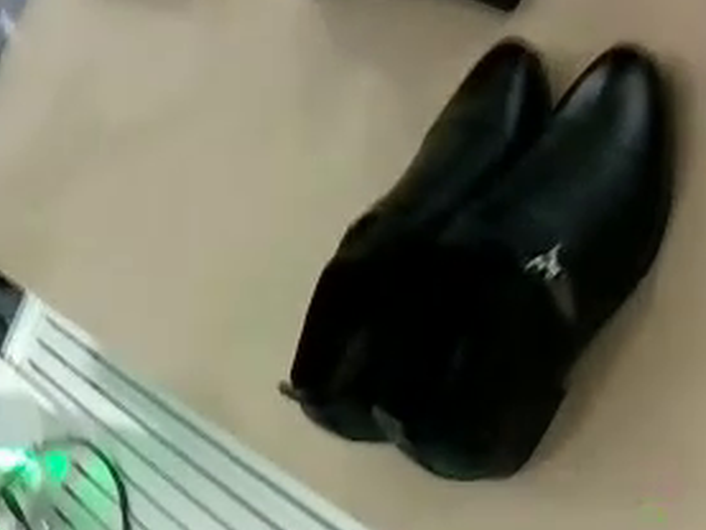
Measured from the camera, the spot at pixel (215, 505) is 33.1 inches away.
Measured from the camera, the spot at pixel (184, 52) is 33.5 inches away.
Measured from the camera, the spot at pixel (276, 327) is 26.3 inches away.
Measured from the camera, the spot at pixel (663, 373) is 19.0 inches away.
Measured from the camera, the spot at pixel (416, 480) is 22.0 inches away.
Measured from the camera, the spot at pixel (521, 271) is 18.2 inches away.
